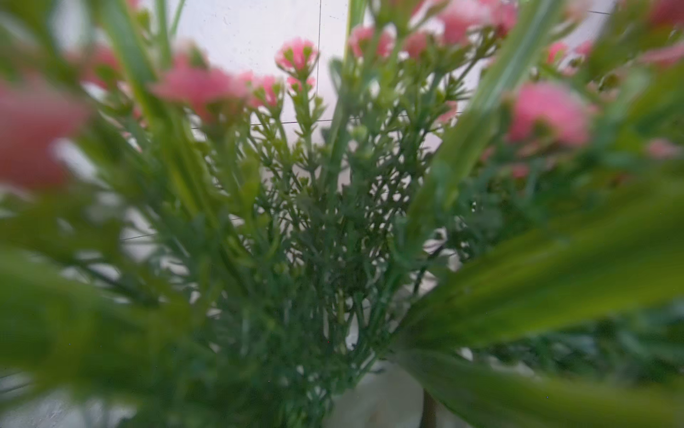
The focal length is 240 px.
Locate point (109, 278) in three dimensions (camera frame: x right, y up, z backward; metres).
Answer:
(-0.042, -0.010, -0.044)

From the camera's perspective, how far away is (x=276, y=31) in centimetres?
23.8

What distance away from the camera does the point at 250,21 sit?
22.6 cm

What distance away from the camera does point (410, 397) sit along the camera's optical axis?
0.120m

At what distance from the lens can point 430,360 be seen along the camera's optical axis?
0.066 m

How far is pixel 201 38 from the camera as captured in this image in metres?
0.221

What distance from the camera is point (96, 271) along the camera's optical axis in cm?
4.3

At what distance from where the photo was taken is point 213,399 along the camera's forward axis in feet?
0.226

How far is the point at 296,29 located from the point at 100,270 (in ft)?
0.902

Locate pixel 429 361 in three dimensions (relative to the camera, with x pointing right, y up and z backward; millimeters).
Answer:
(26, -37, -66)

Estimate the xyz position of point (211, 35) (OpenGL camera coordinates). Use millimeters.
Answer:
(-115, 161, -223)

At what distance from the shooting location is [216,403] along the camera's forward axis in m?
0.069

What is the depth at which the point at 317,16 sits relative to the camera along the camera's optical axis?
24.1 cm
